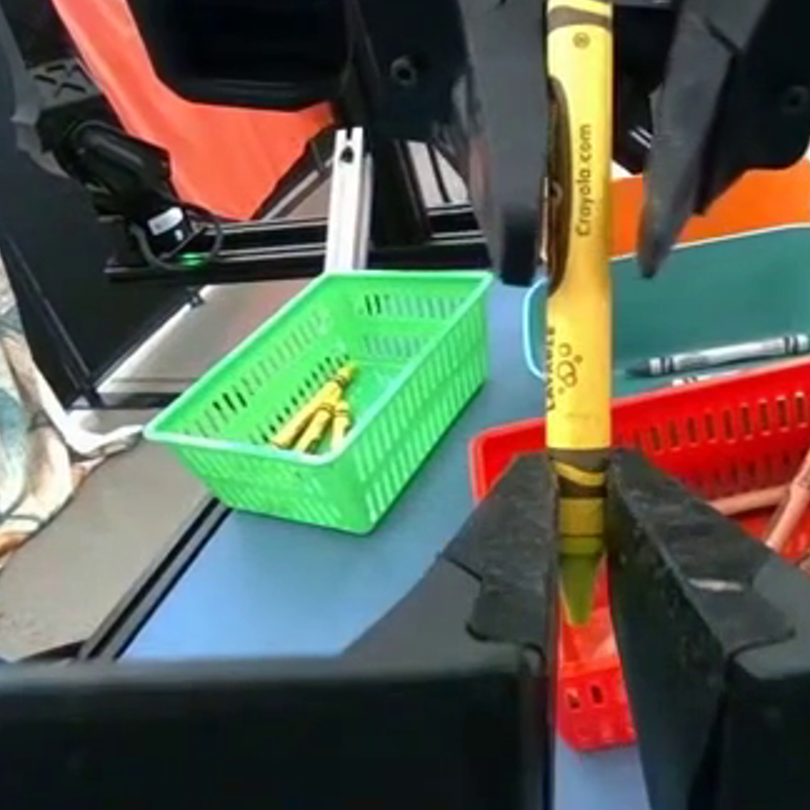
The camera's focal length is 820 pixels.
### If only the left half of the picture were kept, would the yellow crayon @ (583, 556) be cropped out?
Yes.

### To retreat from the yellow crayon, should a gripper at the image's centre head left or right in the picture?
Left.

